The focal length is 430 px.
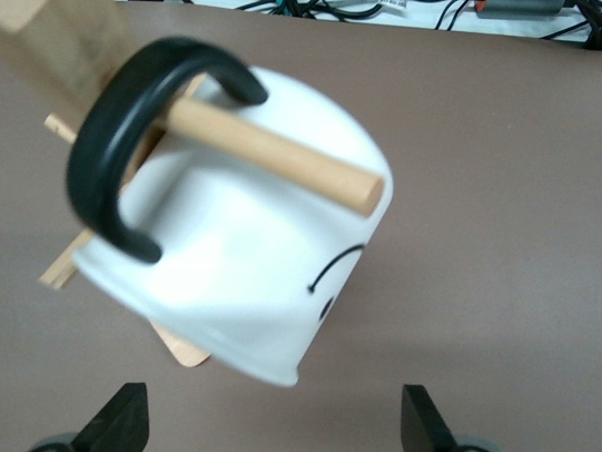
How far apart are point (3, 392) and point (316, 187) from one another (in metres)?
0.420

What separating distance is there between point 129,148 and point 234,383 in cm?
33.3

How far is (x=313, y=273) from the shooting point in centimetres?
13.9

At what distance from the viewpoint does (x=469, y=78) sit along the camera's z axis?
19.20 inches

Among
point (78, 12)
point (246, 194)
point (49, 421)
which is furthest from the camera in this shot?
point (49, 421)

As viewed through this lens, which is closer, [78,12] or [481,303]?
[78,12]

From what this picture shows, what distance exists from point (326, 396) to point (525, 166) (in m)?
0.322

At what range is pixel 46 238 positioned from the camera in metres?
0.409

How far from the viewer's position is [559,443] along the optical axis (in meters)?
0.402

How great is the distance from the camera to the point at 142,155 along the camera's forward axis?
0.495 feet

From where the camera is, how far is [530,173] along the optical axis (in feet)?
1.531

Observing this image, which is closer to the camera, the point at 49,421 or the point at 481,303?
the point at 49,421

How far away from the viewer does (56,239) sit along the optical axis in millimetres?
410

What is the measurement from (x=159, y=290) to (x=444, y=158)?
0.400 metres

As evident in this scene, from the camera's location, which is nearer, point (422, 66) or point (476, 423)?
point (476, 423)

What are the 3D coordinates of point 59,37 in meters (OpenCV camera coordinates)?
(-0.054, -0.042, 0.098)

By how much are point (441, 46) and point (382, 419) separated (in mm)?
405

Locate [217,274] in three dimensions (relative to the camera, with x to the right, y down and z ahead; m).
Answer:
(-0.025, 0.014, 0.127)

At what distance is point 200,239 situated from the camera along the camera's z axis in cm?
12.8

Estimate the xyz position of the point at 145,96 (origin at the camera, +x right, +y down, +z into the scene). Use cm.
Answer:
(-3.6, -3.0, 10.1)

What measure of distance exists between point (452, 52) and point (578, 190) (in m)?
0.206

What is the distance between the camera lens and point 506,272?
0.439 m

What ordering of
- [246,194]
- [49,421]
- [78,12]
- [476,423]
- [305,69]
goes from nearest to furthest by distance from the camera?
[78,12] < [246,194] < [49,421] < [476,423] < [305,69]
